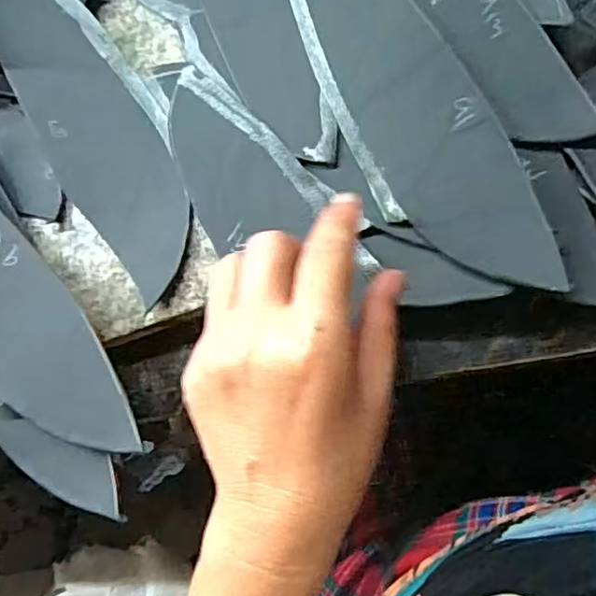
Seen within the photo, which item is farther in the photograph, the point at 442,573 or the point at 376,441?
the point at 442,573

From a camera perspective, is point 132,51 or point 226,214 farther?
point 132,51

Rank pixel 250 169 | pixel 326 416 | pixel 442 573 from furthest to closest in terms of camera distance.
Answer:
1. pixel 442 573
2. pixel 250 169
3. pixel 326 416

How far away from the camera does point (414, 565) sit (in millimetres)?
397

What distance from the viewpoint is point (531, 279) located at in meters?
0.290

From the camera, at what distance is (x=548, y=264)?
286mm

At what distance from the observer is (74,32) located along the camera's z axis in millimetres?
358

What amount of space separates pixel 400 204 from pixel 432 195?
0.016m

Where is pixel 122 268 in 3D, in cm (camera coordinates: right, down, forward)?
(-9.8, -1.6, 35.1)

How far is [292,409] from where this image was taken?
0.224 m

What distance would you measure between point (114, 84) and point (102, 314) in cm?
13.1

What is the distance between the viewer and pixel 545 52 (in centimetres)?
30.3

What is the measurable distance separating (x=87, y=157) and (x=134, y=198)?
3.8 cm

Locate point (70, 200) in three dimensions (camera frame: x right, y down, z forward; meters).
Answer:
(-0.130, -0.056, 0.360)

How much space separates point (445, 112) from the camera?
309 millimetres

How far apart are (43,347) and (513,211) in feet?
0.809

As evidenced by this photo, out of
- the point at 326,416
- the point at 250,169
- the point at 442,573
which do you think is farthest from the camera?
the point at 442,573

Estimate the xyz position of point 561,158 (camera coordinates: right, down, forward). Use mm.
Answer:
(131, -69, 304)

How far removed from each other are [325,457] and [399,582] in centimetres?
21.8

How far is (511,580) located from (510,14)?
294 mm

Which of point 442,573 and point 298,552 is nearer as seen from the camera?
point 298,552

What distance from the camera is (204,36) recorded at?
1.148ft

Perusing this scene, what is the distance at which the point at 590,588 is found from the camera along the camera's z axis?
0.302 meters
